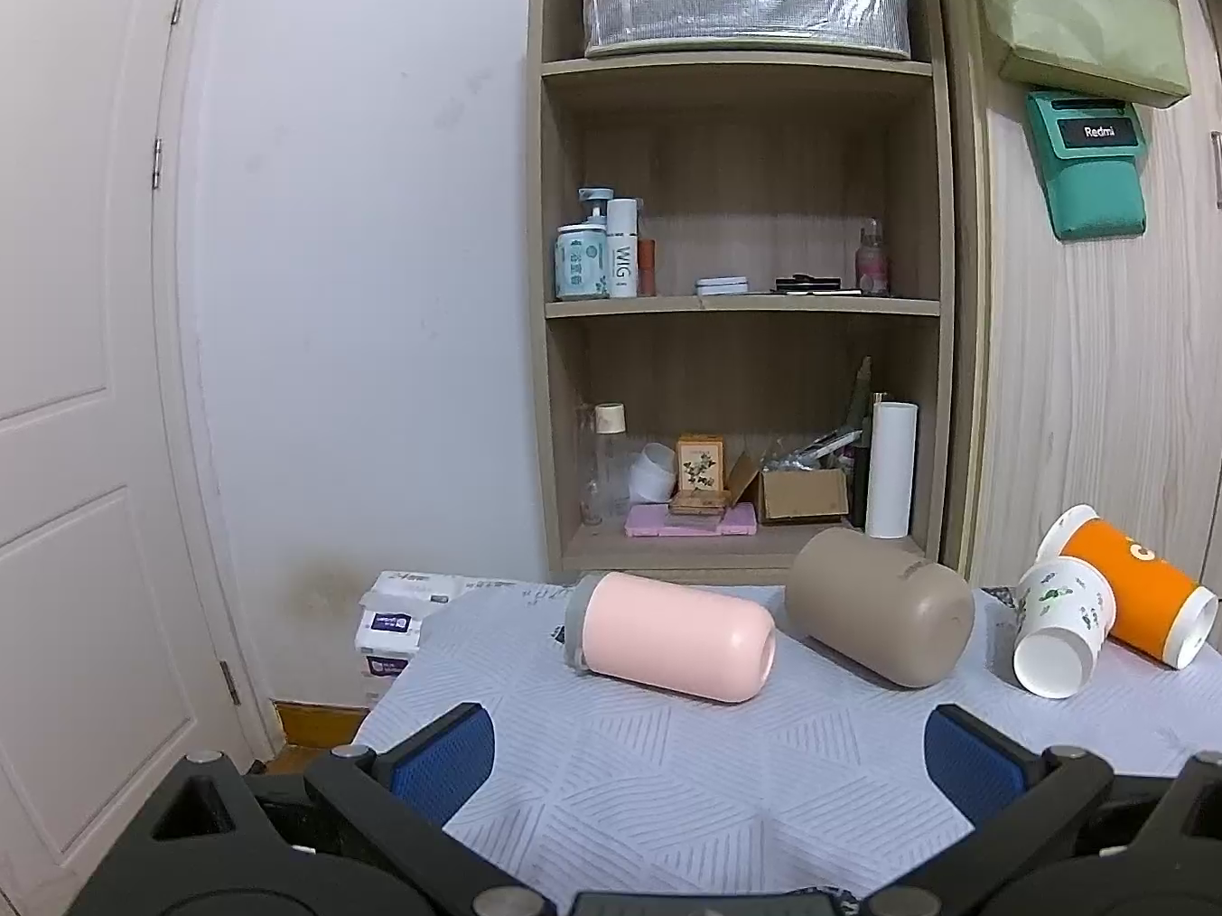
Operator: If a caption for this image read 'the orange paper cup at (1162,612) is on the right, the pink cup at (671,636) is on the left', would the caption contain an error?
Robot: No.
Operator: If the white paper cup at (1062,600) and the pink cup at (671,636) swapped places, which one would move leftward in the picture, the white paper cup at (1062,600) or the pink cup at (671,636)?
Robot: The white paper cup.
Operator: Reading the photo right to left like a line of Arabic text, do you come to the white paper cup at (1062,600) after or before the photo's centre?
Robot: Before.
